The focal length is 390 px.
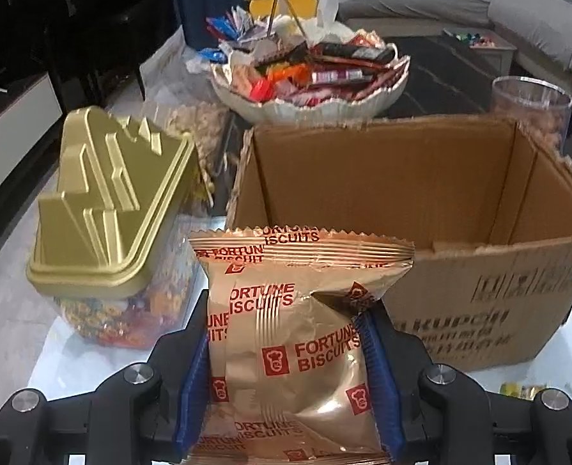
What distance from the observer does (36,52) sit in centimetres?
131.0

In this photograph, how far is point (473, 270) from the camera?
190 mm

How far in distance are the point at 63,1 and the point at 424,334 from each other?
1655 mm

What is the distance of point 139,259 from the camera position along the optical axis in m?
0.284

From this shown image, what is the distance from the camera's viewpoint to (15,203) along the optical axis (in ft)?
4.074

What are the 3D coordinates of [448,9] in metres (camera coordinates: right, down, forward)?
(0.773, -1.037, 1.527)

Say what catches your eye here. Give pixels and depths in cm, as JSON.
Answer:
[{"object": "open cardboard box", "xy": [460, 278], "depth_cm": 19.5}, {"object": "two-tier snack bowl", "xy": [310, 80], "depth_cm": 48.0}]

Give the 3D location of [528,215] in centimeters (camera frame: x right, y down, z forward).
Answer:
(20.5, -1.1, 28.8)

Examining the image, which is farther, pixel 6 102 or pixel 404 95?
pixel 6 102

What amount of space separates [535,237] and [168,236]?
312 millimetres

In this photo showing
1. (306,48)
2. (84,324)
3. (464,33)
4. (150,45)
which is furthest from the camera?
(150,45)

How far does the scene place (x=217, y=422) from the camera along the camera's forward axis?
0.300 ft

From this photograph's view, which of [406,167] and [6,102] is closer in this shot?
[406,167]

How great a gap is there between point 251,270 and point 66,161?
0.843ft

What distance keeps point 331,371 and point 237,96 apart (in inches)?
16.57

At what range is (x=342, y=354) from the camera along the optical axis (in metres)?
0.092

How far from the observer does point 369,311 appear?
0.101m

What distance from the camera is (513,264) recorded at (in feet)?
0.613
